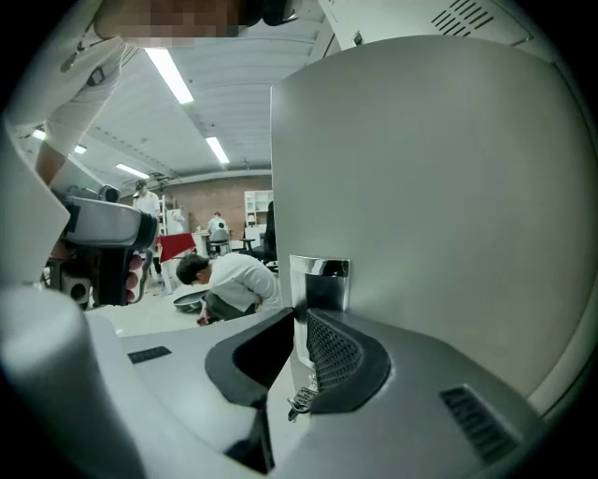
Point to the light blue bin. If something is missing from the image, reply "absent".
absent
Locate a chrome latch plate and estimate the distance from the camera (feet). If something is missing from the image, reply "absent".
321,280, 0.3 ft
